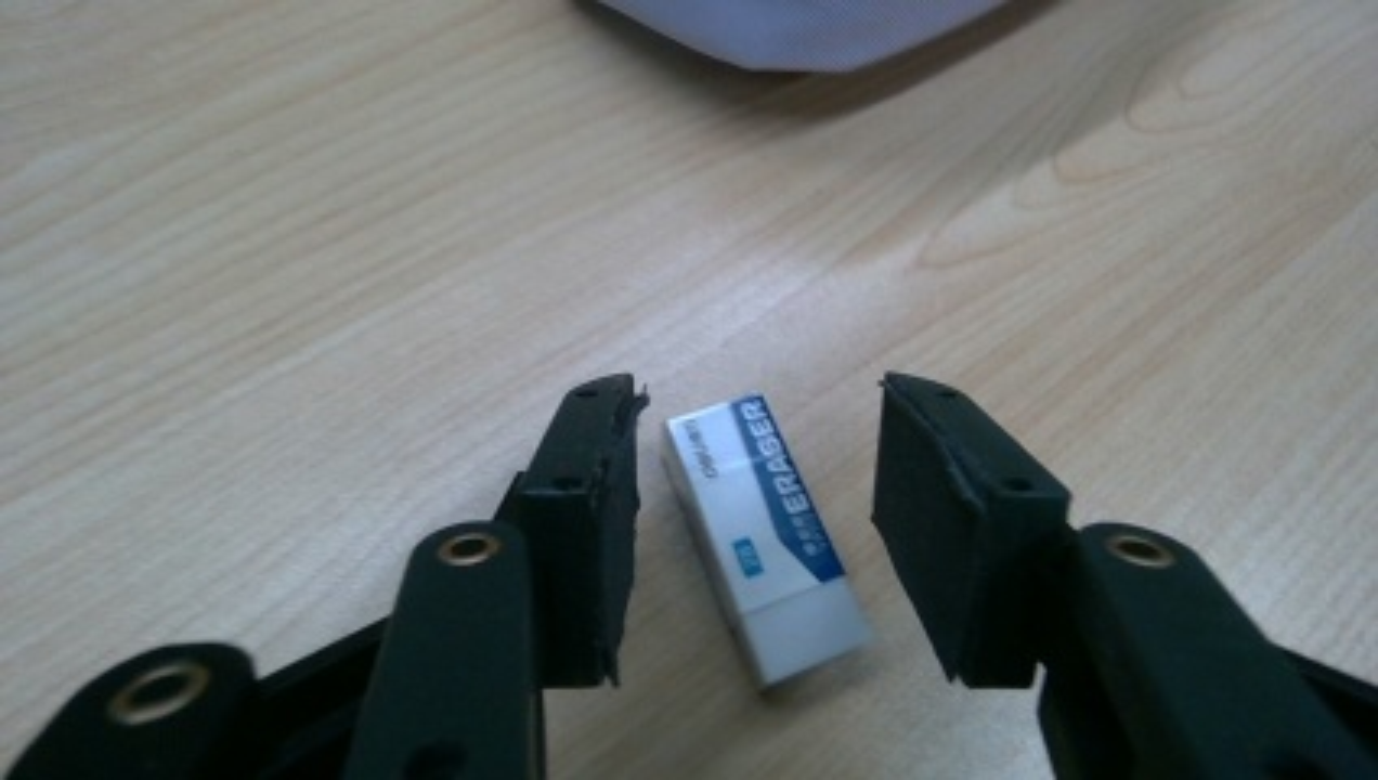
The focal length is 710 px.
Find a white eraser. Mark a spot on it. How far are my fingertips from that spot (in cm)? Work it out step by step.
Where the fingertips would meet: pixel (749, 437), depth ≈ 11.4 cm
White eraser: pixel (788, 599), depth ≈ 10.3 cm
Forward = object depth - fingertip depth = 10.3 - 11.4 = -1.1 cm
Right of the fingertips ≈ 0.5 cm
Down from the fingertips ≈ 2.3 cm
Total distance = √(forward² + right² + down²) = √((-1.1)² + 0.5² + 2.3²) = 2.6 cm
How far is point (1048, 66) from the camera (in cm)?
18.3
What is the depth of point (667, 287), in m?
0.143
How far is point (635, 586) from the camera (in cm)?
11.4
